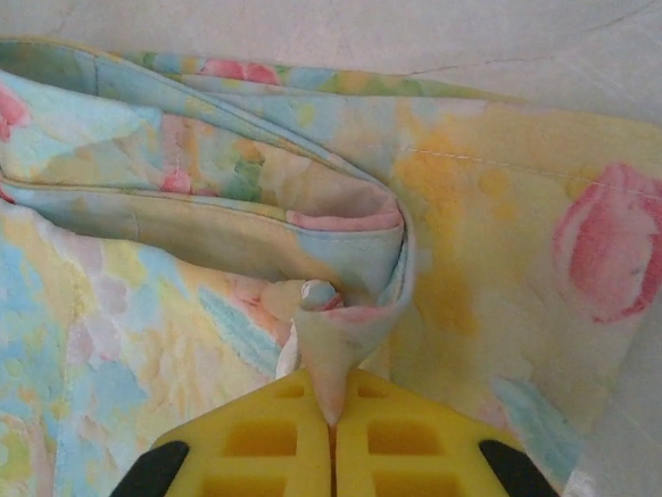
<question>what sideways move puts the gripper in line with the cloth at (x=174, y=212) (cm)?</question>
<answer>Left 4.5cm.</answer>
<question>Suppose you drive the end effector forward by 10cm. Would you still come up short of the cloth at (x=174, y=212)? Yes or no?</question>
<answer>No.</answer>
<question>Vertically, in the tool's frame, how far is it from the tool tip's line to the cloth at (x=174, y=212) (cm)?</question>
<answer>Up 1.9cm.</answer>
